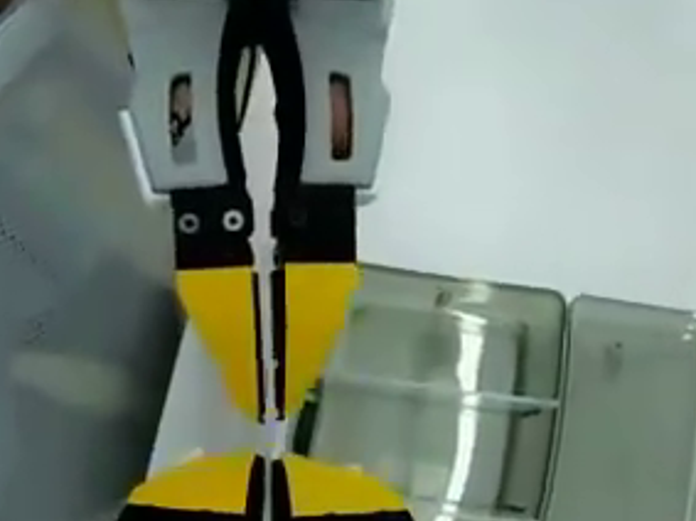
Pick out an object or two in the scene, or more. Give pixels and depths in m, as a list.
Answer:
- box (510,436): 0.256 m

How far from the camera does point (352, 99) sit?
0.145 m

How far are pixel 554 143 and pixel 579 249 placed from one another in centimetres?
7.3

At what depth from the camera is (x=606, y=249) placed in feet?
0.957

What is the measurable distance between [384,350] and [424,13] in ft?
0.830

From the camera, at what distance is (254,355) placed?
0.138m

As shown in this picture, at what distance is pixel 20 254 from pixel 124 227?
2.69 inches

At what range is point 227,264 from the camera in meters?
0.134

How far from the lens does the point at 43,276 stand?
257 millimetres

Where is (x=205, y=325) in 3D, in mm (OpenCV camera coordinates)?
(-38, 18, 135)

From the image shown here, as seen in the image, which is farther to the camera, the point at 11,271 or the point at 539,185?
the point at 539,185

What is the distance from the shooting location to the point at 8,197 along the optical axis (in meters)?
0.222

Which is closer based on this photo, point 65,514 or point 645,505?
point 645,505

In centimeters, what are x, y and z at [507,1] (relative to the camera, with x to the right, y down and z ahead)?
(13.5, -20.2, 36.7)

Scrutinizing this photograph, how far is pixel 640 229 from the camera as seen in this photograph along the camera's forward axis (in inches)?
11.61

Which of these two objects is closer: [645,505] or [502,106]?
[645,505]

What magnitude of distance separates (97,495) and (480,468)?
0.244 meters

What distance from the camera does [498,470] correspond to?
250 millimetres
